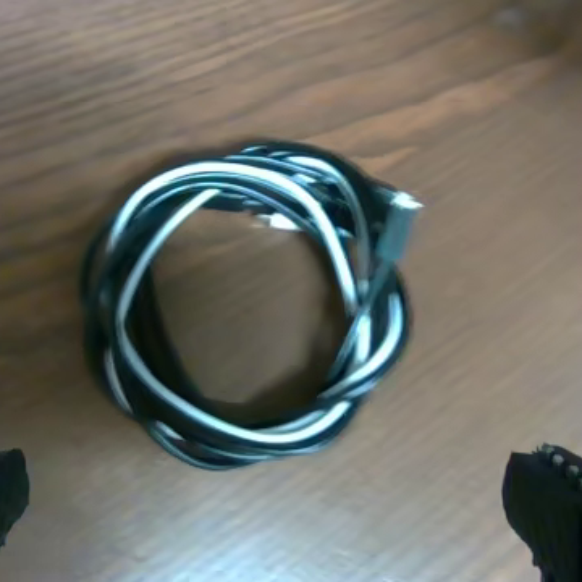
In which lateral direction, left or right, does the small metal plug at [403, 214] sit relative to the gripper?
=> right
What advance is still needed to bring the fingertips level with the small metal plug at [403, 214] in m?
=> 0.120
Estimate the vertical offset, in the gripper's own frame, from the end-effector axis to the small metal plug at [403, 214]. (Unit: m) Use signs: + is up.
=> +0.011
